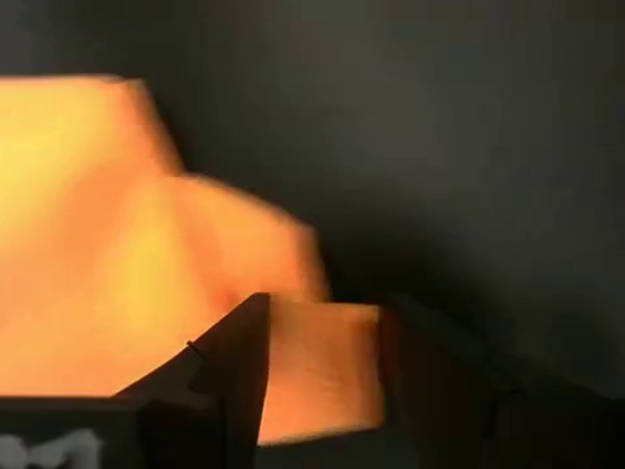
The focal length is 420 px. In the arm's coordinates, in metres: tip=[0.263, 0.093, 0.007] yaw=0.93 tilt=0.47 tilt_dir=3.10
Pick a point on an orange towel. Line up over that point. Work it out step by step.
Orange towel: at (63, 255)
Going straight down, the gripper lands at: (330, 303)
Gap right in the picture ≈ -0.088 m
Gap up in the picture ≈ 0.013 m
Picture right, in the arm's axes = (cos(yaw), sin(yaw)) = (cos(0.93), sin(0.93)) = (0.598, 0.802)
Picture up, in the arm's axes = (-sin(yaw), cos(yaw)) = (-0.802, 0.598)
Move = gap right × picture right + gap up × picture up = -0.088 × (0.598, 0.802) + 0.013 × (-0.802, 0.598) = (-0.063, -0.063) m
Target = tip + move = (0.263, 0.093) + (-0.063, -0.063) = (0.200, 0.030) m
Distance to move = √((-0.063)² + (-0.063)²) = 0.089 m
Already lined up (within 0.02 m)? 0.089 ≥ 0.02, so no
